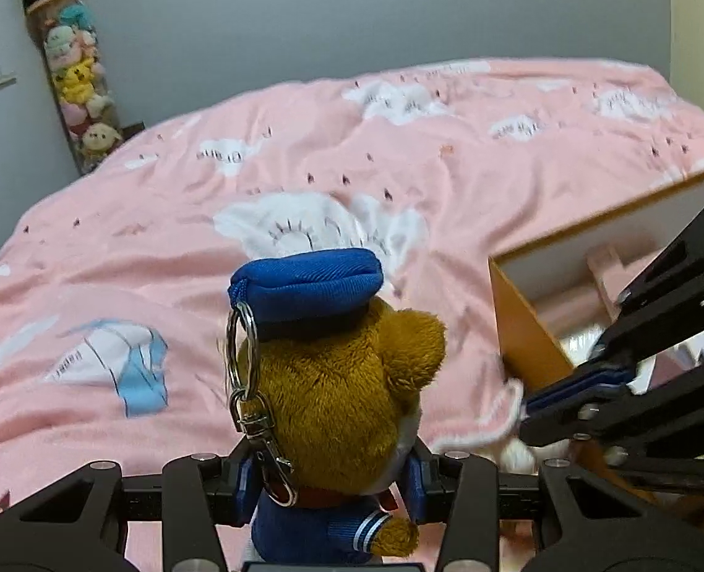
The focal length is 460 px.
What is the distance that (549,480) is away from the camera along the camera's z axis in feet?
0.282

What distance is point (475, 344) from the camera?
0.390 metres

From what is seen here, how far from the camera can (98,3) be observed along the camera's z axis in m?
1.727

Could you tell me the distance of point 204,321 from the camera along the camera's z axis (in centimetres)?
37.8

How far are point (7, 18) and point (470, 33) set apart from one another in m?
2.220

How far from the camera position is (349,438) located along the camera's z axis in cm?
11.2

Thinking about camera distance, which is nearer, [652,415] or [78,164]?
[652,415]

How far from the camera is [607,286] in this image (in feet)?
1.108

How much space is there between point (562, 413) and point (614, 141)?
1.800 feet

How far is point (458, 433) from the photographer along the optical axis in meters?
0.316

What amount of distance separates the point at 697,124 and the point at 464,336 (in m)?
0.863

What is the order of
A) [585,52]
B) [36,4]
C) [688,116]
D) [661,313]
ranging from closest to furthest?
[661,313]
[688,116]
[36,4]
[585,52]

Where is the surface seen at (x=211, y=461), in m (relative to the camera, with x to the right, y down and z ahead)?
(-0.034, 0.042, 0.103)

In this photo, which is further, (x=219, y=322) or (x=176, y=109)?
(x=176, y=109)

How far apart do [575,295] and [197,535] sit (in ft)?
1.199

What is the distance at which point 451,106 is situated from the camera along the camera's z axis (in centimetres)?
94.3

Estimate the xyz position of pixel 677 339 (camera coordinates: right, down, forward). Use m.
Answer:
(0.131, 0.019, 0.150)

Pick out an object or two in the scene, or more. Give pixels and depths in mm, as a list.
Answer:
- brown bear plush (330, 384): 114 mm
- orange-rimmed box (528, 323): 297 mm
- pink bedspread (94, 261): 442 mm
